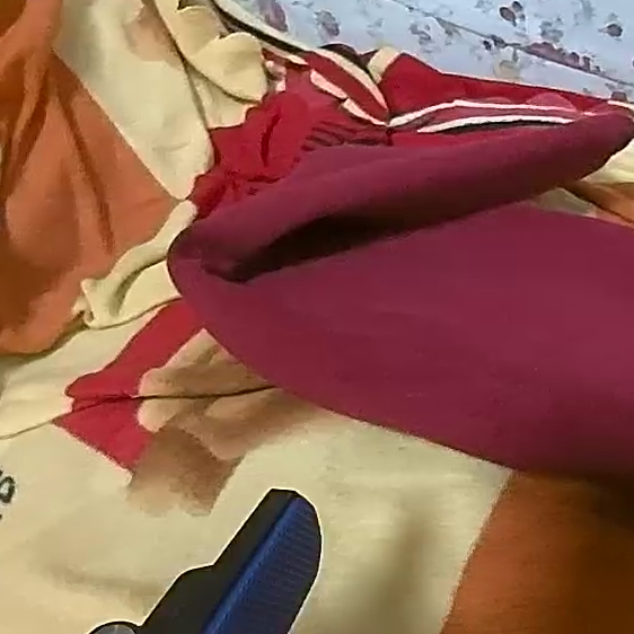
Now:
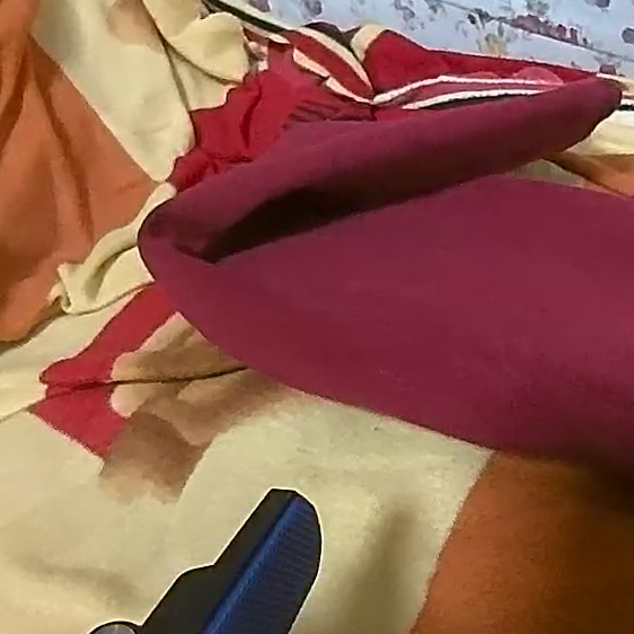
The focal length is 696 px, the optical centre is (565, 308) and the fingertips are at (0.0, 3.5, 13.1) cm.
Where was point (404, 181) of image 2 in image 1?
[427, 207]
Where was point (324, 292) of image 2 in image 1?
[349, 313]
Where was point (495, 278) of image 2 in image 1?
[518, 305]
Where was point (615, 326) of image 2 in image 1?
[633, 353]
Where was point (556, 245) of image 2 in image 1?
[576, 274]
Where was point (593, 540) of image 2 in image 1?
[610, 556]
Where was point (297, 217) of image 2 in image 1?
[323, 240]
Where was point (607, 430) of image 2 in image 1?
[623, 450]
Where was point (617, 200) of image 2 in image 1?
[630, 229]
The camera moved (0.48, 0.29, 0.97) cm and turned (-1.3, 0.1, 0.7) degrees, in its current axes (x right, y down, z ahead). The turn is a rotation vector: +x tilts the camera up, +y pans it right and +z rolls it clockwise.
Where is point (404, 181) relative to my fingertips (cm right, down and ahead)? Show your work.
Same point in image 1: (427, 207)
Lens distortion: too large to triangulate
Depth ≈ 22.5 cm
Right of the camera ≈ -5.4 cm
Down from the camera ≈ -4.2 cm
Offset = (right, down, depth) − fingertips = (-5.4, -4.2, 22.5) − (0.0, 3.5, 13.1) = (-5.4, -7.7, 9.4) cm
Between the fingers? no
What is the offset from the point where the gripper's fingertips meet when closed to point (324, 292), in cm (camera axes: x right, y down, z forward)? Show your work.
Same point in image 1: (349, 313)
Lens distortion: too large to triangulate
Depth ≈ 19.0 cm
Right of the camera ≈ -6.9 cm
Down from the camera ≈ -0.4 cm
Offset = (right, down, depth) − fingertips = (-6.9, -0.4, 19.0) − (0.0, 3.5, 13.1) = (-6.9, -3.9, 5.9) cm
Between the fingers? no
